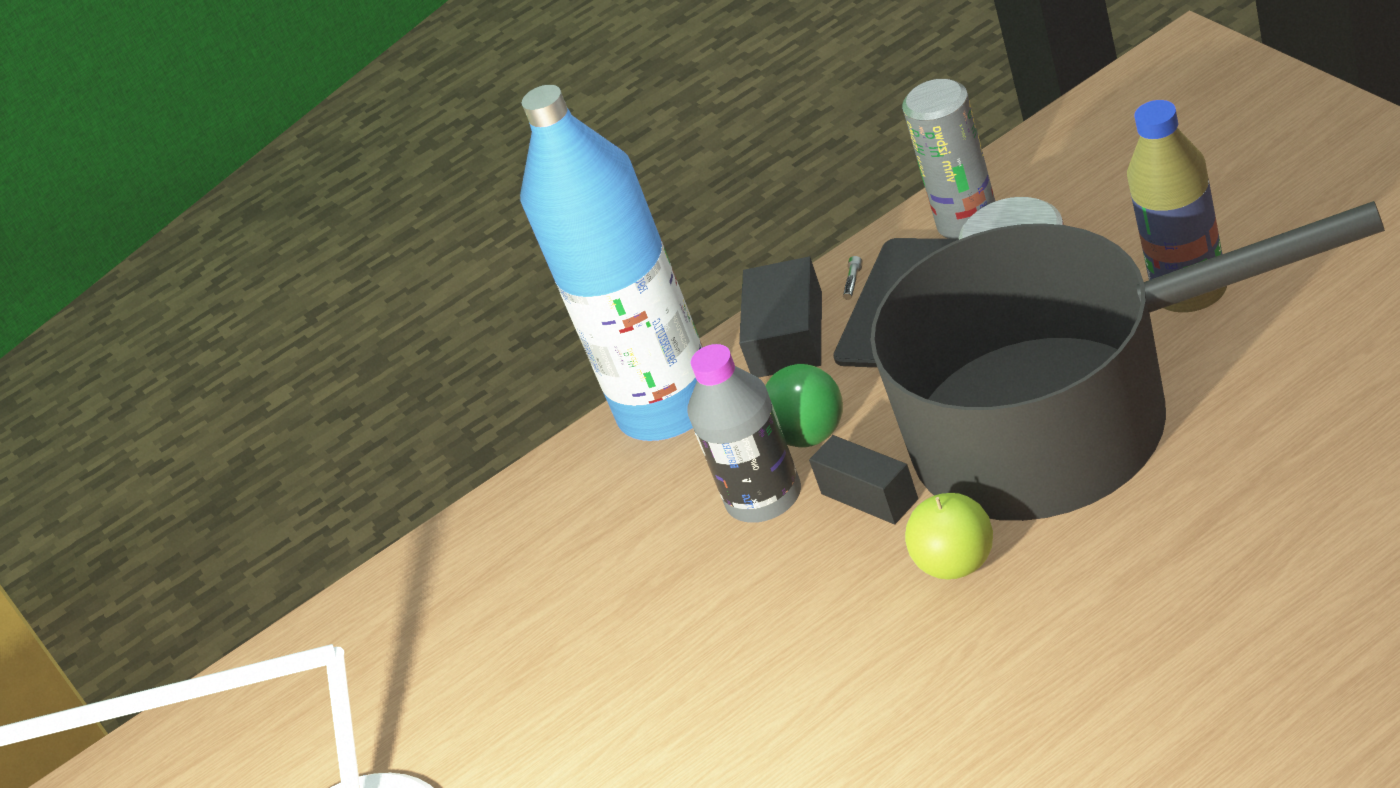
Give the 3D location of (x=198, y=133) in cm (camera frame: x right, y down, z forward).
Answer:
(-89.9, -46.7, 406.7)

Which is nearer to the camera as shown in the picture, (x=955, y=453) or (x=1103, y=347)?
(x=955, y=453)

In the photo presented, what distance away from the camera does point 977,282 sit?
1735 mm

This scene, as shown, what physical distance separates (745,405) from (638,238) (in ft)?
0.518

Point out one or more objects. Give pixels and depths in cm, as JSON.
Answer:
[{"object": "pot", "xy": [1039, 342], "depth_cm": 176.9}, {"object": "bottle", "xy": [741, 438], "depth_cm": 166.2}]

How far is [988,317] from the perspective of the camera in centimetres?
175.7

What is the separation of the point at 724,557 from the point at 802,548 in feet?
0.199

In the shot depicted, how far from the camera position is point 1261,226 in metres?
1.799

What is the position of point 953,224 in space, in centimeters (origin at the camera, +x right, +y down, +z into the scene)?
(21.0, -14.0, 187.9)

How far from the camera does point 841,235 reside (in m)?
3.484

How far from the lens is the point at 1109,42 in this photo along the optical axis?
3.393 meters

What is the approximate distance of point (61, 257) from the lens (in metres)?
3.942

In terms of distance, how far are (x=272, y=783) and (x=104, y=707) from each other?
0.257 m

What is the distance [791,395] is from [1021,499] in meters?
0.202

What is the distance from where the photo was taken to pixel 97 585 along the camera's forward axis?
11.106ft

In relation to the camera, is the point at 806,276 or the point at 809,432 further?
the point at 806,276

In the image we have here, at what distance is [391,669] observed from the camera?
5.633ft

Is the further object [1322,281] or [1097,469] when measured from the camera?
[1322,281]
